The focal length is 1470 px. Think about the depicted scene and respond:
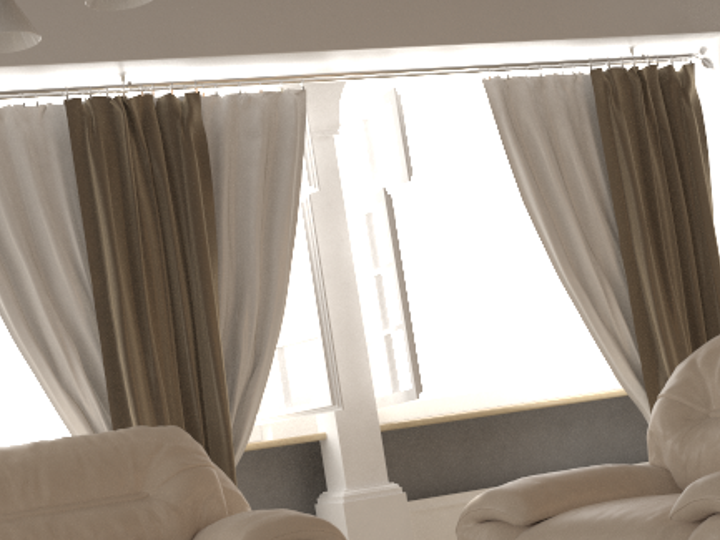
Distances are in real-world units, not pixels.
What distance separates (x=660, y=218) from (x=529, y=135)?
70 centimetres

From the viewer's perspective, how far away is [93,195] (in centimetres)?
558

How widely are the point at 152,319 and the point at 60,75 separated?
1009mm

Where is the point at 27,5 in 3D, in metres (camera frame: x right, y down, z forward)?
(-1.24, -0.99, 5.48)

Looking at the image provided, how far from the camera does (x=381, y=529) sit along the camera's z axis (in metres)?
6.26

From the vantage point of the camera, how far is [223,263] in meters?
5.80

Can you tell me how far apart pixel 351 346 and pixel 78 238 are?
1392 millimetres

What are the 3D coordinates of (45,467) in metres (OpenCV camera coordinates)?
(-1.01, 0.64, 4.66)

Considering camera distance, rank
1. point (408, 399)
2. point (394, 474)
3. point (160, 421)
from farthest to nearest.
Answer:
point (394, 474), point (408, 399), point (160, 421)

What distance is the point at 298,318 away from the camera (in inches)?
264

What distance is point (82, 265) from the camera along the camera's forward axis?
18.3ft

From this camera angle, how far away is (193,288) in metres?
5.69

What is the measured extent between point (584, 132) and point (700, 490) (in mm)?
3567

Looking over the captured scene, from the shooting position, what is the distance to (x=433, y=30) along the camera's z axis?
621 cm

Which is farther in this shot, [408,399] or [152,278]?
[408,399]

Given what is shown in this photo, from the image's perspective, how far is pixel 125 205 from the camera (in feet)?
18.5

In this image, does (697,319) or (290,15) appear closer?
(290,15)

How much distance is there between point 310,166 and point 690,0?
6.21 feet

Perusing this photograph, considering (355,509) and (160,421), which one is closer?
(160,421)

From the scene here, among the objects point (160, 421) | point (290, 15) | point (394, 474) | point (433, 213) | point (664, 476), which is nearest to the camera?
point (664, 476)

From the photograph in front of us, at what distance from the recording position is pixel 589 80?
6.72 m

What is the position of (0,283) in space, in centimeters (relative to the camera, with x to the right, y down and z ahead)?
(-134, 5, 543)

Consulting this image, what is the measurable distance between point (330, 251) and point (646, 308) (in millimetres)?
1386
